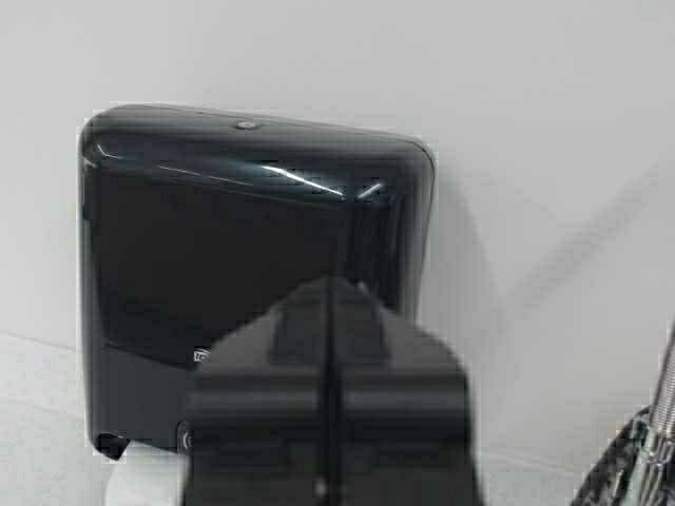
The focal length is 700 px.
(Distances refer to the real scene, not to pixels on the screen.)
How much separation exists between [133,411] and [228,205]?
224 mm

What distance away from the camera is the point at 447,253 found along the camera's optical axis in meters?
0.684

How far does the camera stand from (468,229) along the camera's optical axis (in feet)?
2.197

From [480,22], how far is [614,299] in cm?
28.2

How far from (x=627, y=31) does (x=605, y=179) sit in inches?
4.93

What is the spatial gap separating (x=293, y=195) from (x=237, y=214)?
4.9 cm

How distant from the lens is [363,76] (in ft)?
2.126

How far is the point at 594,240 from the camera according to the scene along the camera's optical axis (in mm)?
641

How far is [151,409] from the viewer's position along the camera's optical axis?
621mm

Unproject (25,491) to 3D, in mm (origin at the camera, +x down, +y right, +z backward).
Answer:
(233, -336, -749)

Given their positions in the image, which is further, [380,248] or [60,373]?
[60,373]

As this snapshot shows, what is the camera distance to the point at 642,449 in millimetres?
475

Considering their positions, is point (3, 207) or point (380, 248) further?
point (3, 207)

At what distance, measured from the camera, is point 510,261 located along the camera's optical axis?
669mm

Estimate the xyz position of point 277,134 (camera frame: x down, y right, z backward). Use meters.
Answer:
(-0.114, -0.049, -0.562)

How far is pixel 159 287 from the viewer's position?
0.580 meters

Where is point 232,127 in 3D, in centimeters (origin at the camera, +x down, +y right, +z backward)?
(-12.2, -8.8, -57.6)

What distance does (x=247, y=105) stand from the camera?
688 mm

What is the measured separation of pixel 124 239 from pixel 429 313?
30.6 cm

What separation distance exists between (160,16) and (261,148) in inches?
9.51
